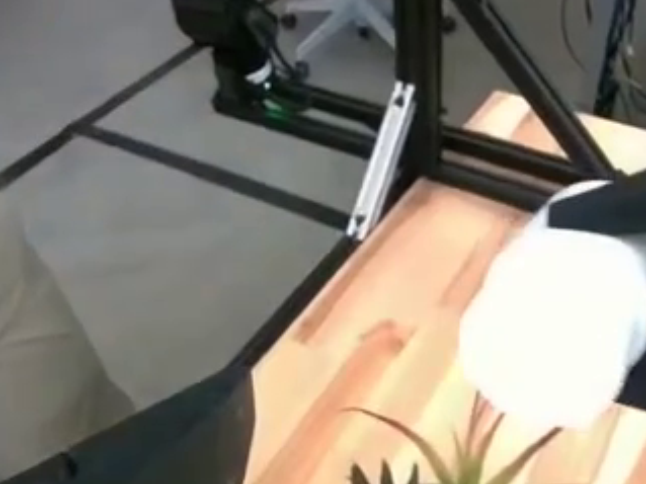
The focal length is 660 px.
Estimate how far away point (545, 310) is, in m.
0.14
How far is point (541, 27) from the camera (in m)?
2.25
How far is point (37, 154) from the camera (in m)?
2.13
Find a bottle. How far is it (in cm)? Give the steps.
Pixel: (555, 327)
Edges: (505, 411), (609, 238)
Size in pixels = sqrt((609 - 505)**2 + (411 - 238)**2) = 202 px
Physical size ~ 4.5 cm
Depth = focal length * physical size / size in pixels = 660 * 4.5 / 202 = 14.7 cm
